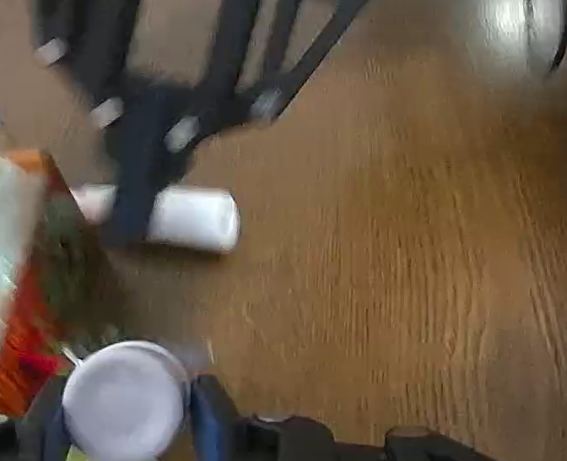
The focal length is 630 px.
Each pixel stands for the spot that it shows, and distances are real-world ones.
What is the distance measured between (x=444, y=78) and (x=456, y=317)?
0.173m

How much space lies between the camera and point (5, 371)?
0.726 feet

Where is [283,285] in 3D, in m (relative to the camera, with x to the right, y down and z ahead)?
(0.000, 0.027, 0.310)

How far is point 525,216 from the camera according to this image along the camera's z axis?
316mm

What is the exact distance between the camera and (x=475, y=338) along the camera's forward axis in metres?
0.277

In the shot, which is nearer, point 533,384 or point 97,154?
point 533,384

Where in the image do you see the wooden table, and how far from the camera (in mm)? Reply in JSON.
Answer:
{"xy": [477, 301], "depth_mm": 289}

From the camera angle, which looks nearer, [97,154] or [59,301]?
[59,301]

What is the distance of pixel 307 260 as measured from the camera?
0.318 metres

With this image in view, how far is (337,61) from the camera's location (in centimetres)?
41.6

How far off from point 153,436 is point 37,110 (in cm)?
36.9

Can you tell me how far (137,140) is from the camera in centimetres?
20.0

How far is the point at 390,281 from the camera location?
0.303 meters

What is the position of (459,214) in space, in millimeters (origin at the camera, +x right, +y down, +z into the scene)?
(93, -9, 323)

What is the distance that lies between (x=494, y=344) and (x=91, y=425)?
20.1 centimetres

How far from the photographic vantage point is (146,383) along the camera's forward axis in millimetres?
135

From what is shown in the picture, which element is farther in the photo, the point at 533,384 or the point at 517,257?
the point at 517,257

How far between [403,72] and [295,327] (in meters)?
0.197
